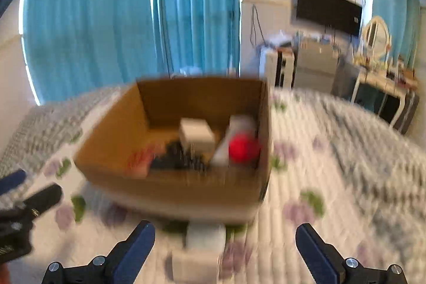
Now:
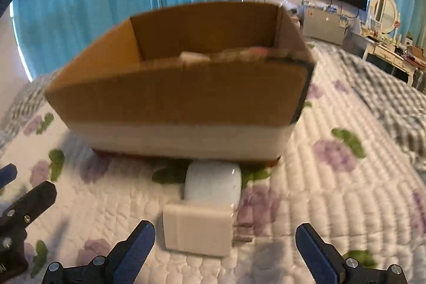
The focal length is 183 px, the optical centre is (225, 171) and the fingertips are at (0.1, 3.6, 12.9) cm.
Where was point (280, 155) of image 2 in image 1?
[254, 216]
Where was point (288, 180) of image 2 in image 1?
[259, 235]
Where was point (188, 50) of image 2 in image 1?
[187, 116]
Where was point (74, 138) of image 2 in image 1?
[92, 188]
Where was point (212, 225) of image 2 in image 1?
[206, 264]
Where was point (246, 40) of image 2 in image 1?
[236, 108]
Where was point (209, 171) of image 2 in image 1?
[203, 229]
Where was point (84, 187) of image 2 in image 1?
[105, 230]
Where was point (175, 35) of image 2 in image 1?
[177, 103]
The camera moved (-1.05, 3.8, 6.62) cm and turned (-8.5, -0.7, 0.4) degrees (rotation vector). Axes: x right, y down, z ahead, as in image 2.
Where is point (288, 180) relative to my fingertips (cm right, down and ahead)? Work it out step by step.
In image 1: (259, 235)
Lens distortion: small
With the camera's turn undone = (259, 235) rotated by (8.5, 0.7, -0.4) degrees = (260, 206)
Shift in x = 260 − 288 = -28 px
Pixels from centre = 260 − 225 = 35 px
Depth = (focal length × move right − pixels from centre × move ahead) ÷ shift = (183 × (-1.05) − 35 × 6.62) ÷ (-28) = (-192.15 − 231.7) ÷ (-28) = -423.85 ÷ (-28) = 15.1 cm
Right of the camera ≈ 5.4 cm
Down from the camera ≈ 0.8 cm
From the fingertips = (right, down, depth) − fingertips = (5.4, 0.8, 15.1) − (0.1, 3.6, 12.9) = (5.3, -2.8, 2.2) cm
Between the fingers? no
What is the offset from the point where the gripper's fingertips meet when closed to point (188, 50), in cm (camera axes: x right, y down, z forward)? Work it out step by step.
In image 1: (187, 116)
Lens distortion: too large to triangulate
Depth ≈ 23.1 cm
Right of the camera ≈ -5.8 cm
Down from the camera ≈ -18.6 cm
From the fingertips = (right, down, depth) − fingertips = (-5.8, -18.6, 23.1) − (0.1, 3.6, 12.9) = (-5.9, -22.2, 10.2) cm
Between the fingers? no
